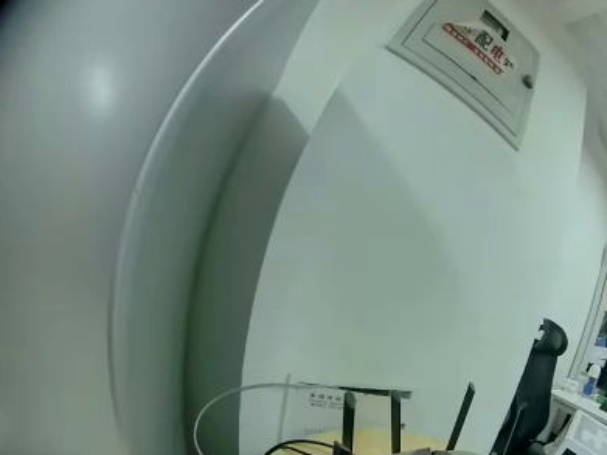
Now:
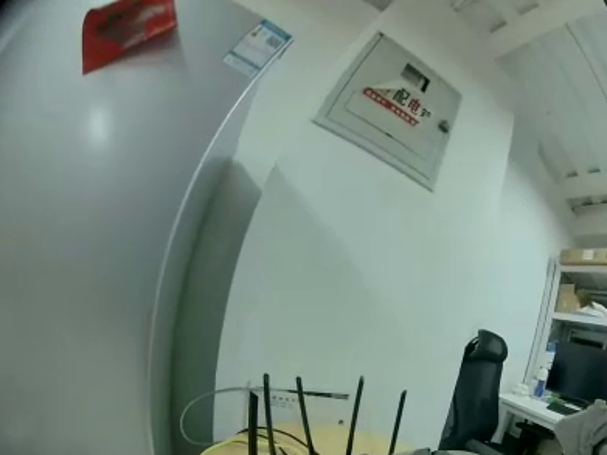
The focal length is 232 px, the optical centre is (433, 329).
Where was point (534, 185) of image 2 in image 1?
[595, 165]
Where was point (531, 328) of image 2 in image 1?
[582, 319]
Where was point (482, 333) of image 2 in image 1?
[546, 322]
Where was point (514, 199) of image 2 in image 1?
[578, 177]
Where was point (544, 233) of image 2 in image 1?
[601, 218]
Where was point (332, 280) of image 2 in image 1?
[405, 245]
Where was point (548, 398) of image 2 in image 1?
[597, 397]
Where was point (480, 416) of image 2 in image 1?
[534, 415]
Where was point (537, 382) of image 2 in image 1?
[588, 379]
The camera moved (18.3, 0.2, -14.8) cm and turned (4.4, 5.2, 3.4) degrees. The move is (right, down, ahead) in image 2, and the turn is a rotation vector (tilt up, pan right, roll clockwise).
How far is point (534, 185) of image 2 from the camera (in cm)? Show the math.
Match in image 1: (595, 165)
Lens distortion: too large to triangulate
Depth ≈ 172.2 cm
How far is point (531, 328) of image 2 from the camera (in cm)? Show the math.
Match in image 1: (582, 319)
Lens distortion: too large to triangulate
Depth ≈ 195.8 cm
